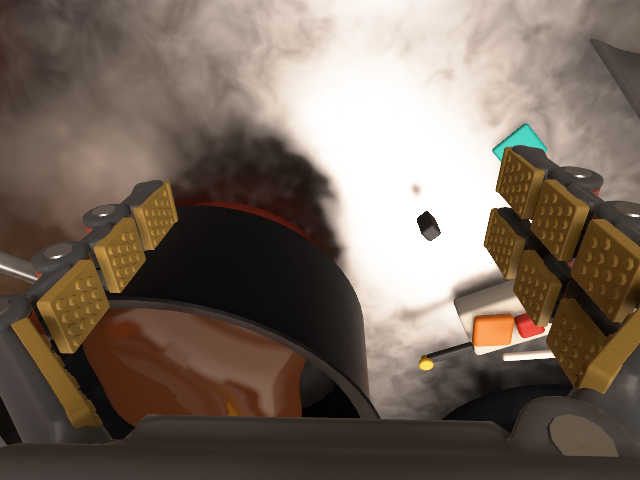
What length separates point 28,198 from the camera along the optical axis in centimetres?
71.2

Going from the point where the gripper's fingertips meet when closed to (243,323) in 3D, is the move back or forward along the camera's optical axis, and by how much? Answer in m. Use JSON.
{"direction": "forward", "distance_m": 0.244}

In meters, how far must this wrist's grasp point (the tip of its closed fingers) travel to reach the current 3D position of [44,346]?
0.111

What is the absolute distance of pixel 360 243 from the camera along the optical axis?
73.6 centimetres

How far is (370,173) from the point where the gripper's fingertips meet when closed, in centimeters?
51.0

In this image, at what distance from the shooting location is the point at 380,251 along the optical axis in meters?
0.743

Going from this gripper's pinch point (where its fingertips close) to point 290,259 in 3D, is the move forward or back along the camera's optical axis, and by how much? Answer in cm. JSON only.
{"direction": "forward", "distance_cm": 38.8}

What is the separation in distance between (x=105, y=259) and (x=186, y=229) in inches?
17.07

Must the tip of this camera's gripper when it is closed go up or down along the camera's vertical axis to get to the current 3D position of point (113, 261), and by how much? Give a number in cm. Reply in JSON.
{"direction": "down", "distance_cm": 2.4}

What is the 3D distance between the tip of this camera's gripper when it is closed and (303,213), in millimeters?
541

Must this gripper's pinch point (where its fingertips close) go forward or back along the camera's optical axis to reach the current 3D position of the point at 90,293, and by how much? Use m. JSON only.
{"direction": "back", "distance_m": 0.052}

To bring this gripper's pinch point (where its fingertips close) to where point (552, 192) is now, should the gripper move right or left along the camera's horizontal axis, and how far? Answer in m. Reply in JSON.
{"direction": "right", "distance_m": 0.065}

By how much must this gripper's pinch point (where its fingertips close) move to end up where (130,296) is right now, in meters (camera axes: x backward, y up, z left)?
(-0.256, -0.077, 0.204)

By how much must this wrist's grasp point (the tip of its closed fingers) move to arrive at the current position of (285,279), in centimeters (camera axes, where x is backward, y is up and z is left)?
(-34.7, -6.8, 4.9)

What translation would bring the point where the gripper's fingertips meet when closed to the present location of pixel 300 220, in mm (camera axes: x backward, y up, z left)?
(-547, 18, 39)

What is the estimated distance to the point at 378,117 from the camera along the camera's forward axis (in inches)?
24.21

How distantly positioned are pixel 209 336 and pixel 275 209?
0.820 feet

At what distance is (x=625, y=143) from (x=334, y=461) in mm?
763

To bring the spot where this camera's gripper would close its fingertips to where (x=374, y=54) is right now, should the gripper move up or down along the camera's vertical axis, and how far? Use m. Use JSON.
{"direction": "up", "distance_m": 0.245}

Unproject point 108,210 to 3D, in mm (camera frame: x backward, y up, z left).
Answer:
(-140, 10, 73)
